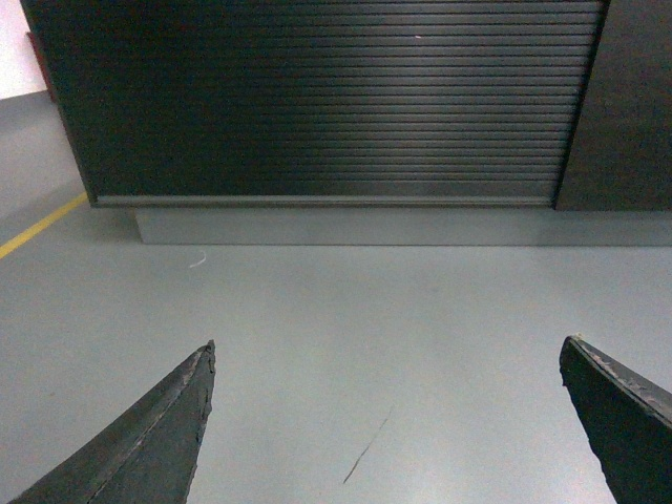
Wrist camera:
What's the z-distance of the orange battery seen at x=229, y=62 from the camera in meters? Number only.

Not in view

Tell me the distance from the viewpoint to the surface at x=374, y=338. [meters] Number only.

0.949

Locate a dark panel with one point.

x=630, y=105

